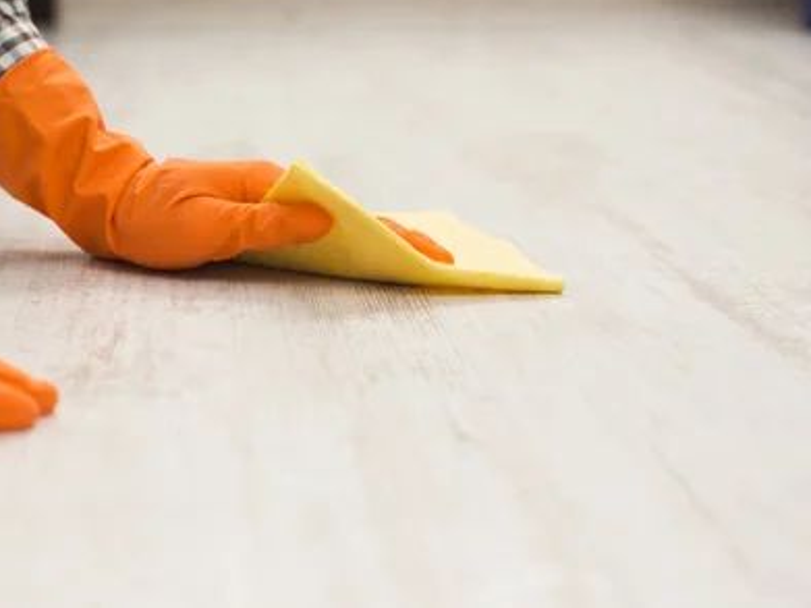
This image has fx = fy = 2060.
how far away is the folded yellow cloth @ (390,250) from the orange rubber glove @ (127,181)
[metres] I'd say 0.150 m.
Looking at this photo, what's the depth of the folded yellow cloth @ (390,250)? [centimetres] Its depth is about 107.8 cm.
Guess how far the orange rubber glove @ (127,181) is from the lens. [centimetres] Depth: 111.9 cm.
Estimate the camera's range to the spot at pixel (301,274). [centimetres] Approximately 112.8 cm.
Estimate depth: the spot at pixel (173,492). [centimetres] The depth is 88.0 cm.
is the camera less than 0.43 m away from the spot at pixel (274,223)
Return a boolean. False
